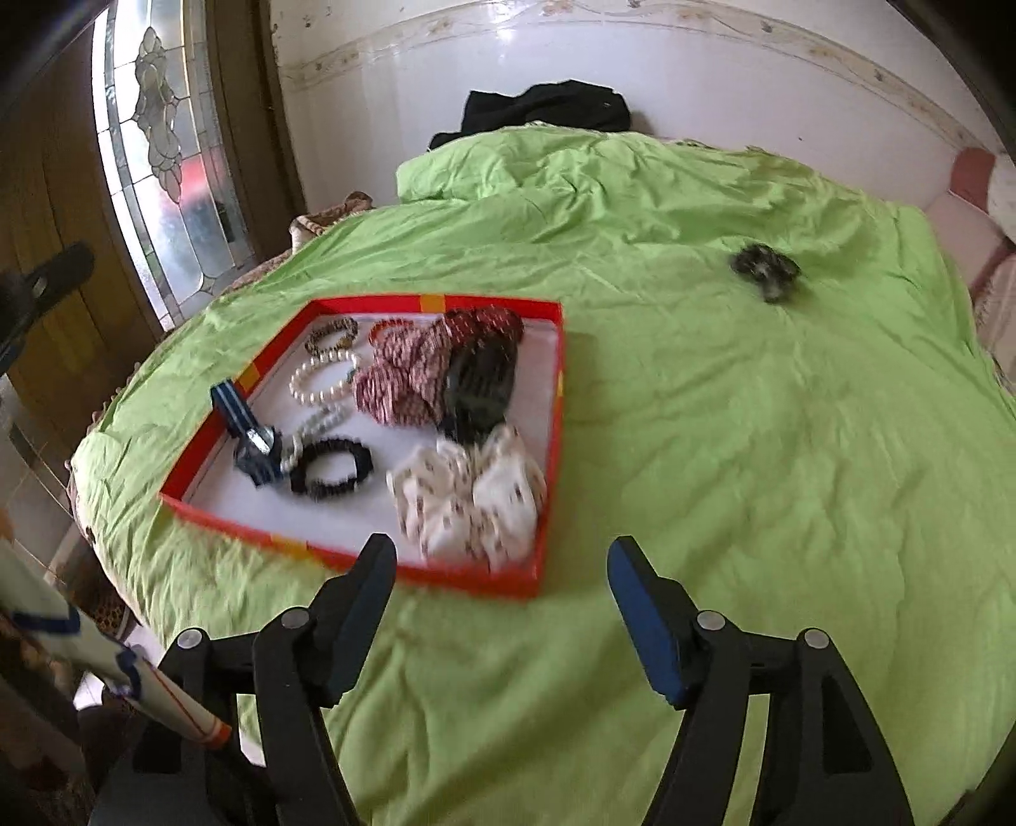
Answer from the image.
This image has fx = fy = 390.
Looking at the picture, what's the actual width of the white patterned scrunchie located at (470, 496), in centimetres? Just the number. 7.8
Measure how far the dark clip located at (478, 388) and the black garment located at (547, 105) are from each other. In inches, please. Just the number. 27.6
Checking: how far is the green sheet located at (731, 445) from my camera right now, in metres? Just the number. 0.243
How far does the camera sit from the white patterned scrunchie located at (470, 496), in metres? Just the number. 0.192
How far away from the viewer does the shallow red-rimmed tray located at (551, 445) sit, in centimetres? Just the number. 22.8
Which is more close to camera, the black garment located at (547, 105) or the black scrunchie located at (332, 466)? black scrunchie
